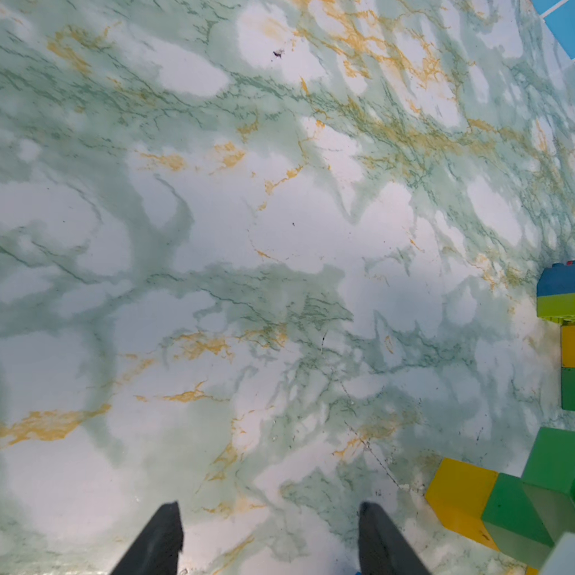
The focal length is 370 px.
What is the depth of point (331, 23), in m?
0.241
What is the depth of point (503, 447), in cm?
30.5
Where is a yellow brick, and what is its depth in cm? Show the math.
Position in the image: (461, 487)
Opposite edges: (457, 532), (478, 467)
Apparent size = √((478 − 457)² + (532 − 467)²) = 68 px
True size ≈ 4.3 cm
Distance from the camera = focal length × true size / apparent size = 370 × 4.3 / 68 = 23.4 cm
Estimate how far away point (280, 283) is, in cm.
20.6
